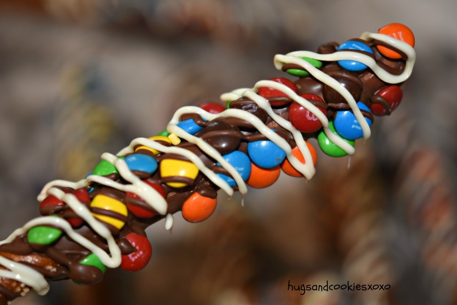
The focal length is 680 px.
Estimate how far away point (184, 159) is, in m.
0.178
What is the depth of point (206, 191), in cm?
18.4
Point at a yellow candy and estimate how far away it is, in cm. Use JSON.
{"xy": [178, 171], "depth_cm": 17.7}
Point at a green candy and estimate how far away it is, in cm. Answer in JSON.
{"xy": [330, 144], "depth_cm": 19.1}
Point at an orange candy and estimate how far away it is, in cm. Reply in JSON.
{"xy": [397, 35], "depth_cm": 18.3}
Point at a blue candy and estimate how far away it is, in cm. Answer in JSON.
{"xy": [350, 123], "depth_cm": 18.5}
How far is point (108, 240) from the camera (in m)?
0.177
